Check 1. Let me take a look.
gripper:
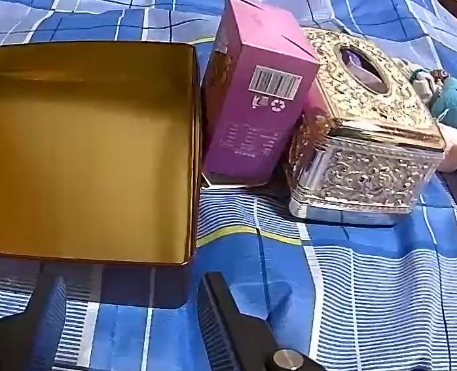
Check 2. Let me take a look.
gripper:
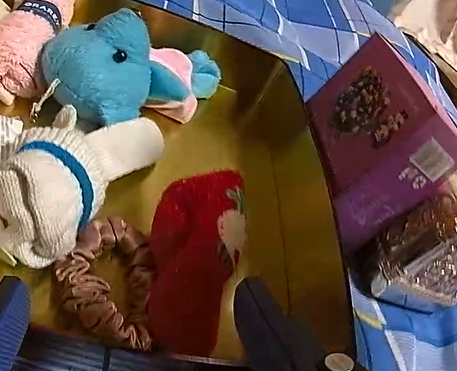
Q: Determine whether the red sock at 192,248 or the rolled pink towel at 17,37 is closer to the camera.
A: the red sock
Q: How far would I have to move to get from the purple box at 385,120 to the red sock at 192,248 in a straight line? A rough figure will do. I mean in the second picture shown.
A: about 6 inches
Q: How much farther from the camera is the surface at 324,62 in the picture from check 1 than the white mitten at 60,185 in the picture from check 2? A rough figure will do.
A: 6 inches
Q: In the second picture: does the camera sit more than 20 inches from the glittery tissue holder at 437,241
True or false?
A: false
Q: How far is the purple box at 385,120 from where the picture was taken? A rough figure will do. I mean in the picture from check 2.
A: about 9 inches
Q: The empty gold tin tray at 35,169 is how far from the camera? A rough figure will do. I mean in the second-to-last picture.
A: about 13 inches
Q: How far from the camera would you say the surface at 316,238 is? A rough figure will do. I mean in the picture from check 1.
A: about 12 inches
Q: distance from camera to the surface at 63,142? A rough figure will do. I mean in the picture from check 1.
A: about 14 inches
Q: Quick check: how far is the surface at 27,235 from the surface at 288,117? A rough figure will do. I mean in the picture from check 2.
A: about 9 inches
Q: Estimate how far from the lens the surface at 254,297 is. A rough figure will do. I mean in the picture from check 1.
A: about 10 inches
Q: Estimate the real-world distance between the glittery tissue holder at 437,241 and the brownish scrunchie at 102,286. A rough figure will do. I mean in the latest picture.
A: about 8 inches
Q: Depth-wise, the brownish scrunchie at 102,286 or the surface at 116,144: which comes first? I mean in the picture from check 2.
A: the brownish scrunchie at 102,286
